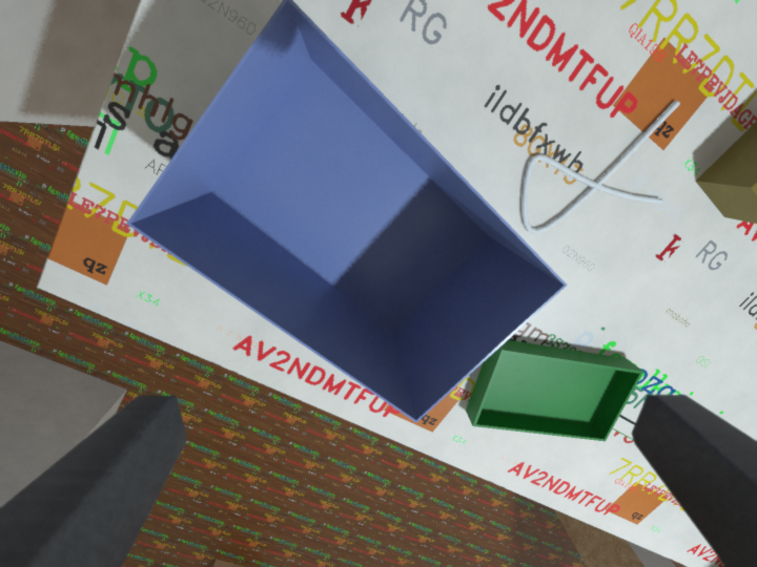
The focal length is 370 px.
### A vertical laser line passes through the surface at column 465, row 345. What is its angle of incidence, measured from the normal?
~90°.

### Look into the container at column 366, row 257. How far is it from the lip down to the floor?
~127 mm.

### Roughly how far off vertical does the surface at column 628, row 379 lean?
~0°.

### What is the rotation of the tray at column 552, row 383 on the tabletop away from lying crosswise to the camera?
~12°.

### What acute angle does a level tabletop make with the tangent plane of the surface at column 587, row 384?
~0°.

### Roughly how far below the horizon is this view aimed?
~68°.

